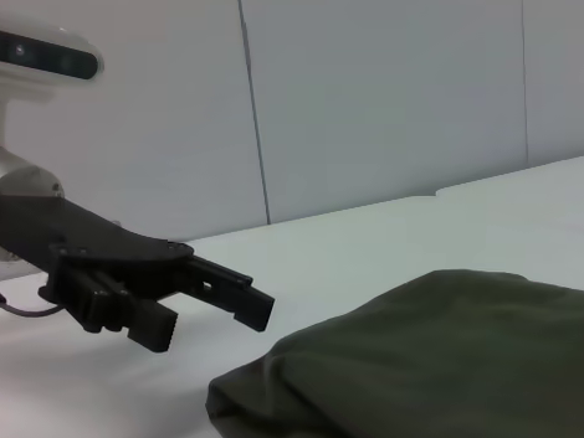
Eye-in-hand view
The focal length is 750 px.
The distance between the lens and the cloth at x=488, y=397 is thirty-nine centimetres.
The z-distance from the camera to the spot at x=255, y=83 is eighty-five centimetres.
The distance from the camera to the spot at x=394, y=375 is forty-two centimetres.
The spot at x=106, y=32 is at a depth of seventy-eight centimetres.
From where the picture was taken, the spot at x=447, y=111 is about ninety-six centimetres away.
